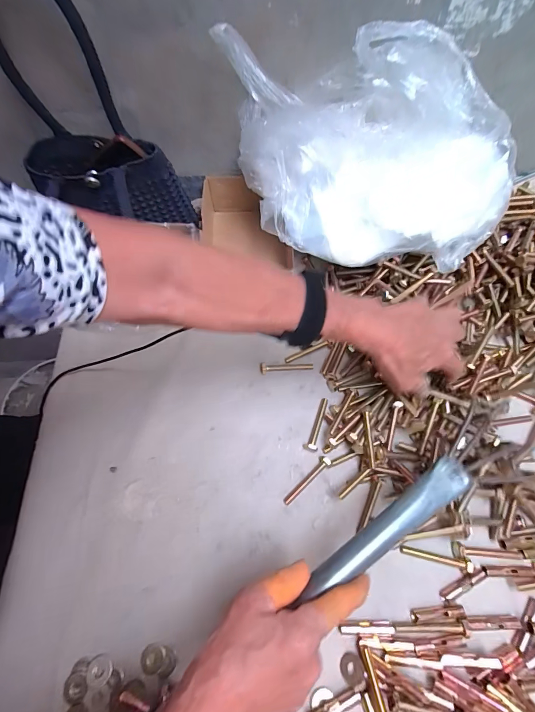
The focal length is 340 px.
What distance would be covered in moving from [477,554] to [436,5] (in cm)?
58.4

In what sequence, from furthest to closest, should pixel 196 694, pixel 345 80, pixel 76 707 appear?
pixel 345 80 → pixel 76 707 → pixel 196 694

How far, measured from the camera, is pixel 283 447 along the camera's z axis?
391 mm

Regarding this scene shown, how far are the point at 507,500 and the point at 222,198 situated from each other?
1.751 ft

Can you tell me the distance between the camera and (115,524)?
1.164 feet

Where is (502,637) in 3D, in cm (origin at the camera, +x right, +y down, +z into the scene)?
(21.5, 25.8, 31.1)

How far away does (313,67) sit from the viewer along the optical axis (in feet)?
1.35

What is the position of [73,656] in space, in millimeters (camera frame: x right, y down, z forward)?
(-178, 275, 311)

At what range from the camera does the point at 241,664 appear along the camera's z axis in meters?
0.22

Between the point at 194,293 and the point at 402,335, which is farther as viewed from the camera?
the point at 402,335

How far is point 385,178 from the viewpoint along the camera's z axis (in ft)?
1.39

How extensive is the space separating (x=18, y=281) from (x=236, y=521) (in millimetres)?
304

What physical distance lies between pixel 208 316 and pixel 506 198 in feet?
1.27

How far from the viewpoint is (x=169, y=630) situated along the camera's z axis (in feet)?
1.05

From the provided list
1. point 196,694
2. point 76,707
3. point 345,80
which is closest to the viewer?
point 196,694

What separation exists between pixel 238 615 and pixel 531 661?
26.9 centimetres

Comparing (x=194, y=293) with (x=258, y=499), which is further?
(x=258, y=499)

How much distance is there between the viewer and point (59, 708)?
0.956 feet

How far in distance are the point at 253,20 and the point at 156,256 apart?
1.106 feet

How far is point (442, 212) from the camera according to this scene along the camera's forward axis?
40.8 centimetres

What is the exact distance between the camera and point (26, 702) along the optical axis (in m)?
0.29

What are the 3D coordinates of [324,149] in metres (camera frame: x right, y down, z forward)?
(0.068, -0.250, 0.411)
